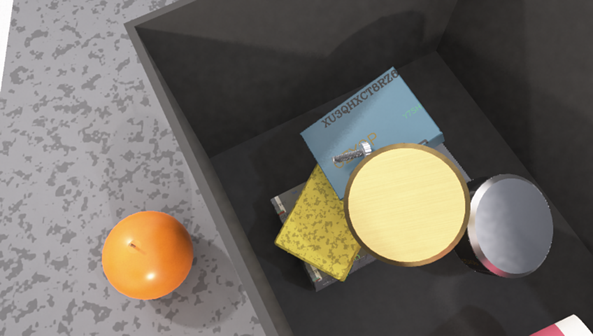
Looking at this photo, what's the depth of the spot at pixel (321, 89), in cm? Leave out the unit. 46.7
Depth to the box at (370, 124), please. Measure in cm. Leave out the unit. 35.3
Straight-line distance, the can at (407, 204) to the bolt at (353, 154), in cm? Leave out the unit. 6.1
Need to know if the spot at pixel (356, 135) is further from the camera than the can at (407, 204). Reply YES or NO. YES
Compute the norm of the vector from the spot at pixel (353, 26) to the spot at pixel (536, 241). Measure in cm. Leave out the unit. 23.8
